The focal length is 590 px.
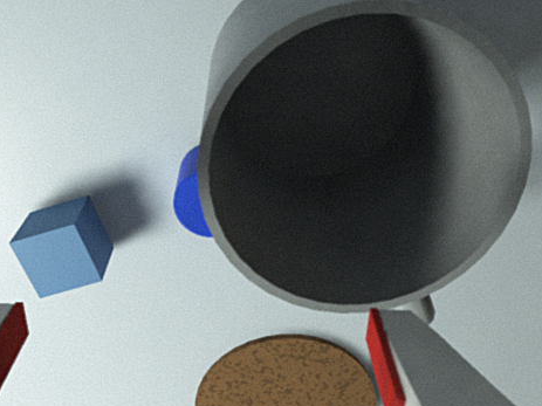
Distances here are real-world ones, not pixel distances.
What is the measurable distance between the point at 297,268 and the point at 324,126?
86 mm

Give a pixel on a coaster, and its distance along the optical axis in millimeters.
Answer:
[285, 404], 317 millimeters

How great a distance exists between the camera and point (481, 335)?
0.31 m

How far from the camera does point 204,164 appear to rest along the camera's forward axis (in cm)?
15.1

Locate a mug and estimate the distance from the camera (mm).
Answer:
(357, 144), 256 mm

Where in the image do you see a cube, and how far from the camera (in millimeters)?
(62, 247), 241 millimeters

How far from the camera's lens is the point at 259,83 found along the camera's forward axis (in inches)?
9.52

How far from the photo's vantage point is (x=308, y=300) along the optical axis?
171mm

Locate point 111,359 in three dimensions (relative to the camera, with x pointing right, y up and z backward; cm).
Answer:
(-8.2, -8.1, -30.2)

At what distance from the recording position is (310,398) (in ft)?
1.04

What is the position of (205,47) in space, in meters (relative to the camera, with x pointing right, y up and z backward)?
(-0.026, 0.062, -0.238)

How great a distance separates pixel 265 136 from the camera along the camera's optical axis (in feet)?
0.83

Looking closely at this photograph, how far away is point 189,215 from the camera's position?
0.23m

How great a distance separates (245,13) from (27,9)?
0.09 metres

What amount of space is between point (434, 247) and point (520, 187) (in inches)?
1.32

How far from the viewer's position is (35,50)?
0.770ft
